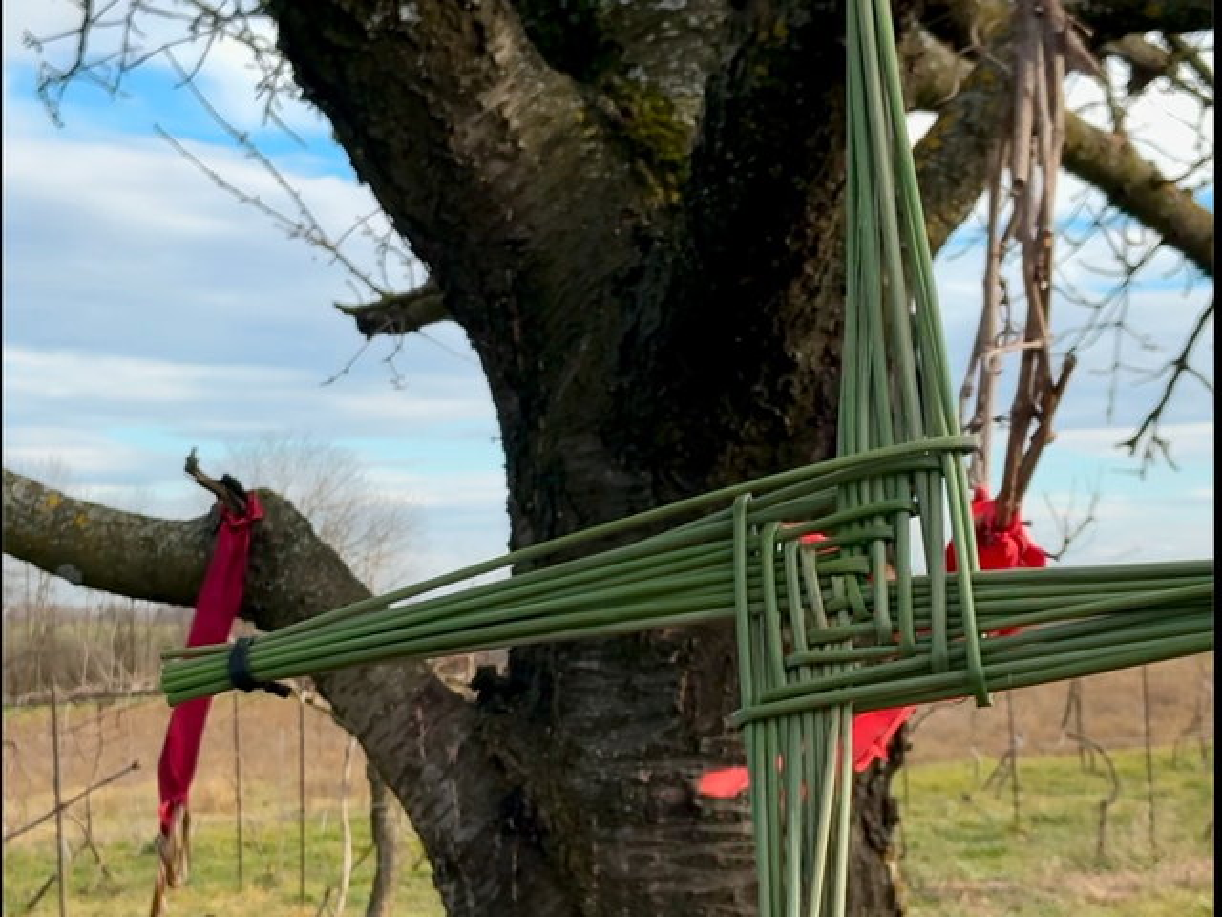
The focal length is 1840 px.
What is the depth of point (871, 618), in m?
1.080
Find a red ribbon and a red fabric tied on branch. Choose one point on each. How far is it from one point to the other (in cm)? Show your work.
Red ribbon: at (207, 631), depth ≈ 171.6 cm
Red fabric tied on branch: at (896, 717), depth ≈ 123.4 cm
Difference across the image ≈ 56.7 cm
Depth difference = 171.6 - 123.4 = 48.2 cm
Total distance = sqrt(difference across the image^2 + depth difference^2) = sqrt(56.7^2 + 48.2^2) = 74.4 cm
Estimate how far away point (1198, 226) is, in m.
2.154
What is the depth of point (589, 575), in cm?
111.6
